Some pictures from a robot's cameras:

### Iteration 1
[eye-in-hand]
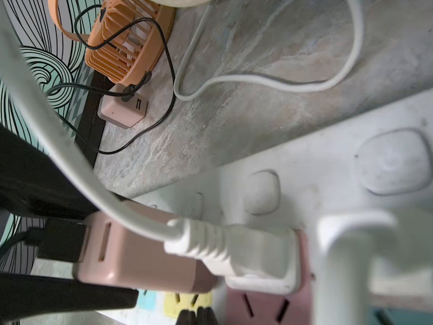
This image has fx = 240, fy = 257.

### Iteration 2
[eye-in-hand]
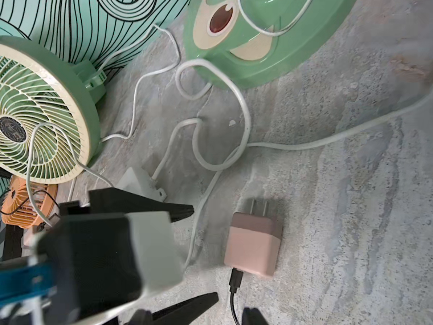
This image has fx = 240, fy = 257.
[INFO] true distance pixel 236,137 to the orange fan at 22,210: 491 millimetres.
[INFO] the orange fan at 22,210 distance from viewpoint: 479 millimetres.
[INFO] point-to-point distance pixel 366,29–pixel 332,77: 49 millimetres.
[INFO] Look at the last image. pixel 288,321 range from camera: 209 millimetres.
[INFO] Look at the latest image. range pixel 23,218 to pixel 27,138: 212 millimetres.
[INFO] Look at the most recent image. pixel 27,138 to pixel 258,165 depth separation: 101 millimetres.
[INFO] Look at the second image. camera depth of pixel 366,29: 261 millimetres.
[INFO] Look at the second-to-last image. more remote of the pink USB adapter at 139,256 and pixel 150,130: Pixel 150,130.
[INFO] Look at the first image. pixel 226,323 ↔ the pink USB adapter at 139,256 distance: 46 millimetres.
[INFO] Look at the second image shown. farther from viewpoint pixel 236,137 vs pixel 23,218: Pixel 23,218.
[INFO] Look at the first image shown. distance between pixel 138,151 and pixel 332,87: 211 millimetres.
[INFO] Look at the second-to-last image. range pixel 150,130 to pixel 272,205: 206 millimetres.
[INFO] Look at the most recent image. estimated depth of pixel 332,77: 263 millimetres.
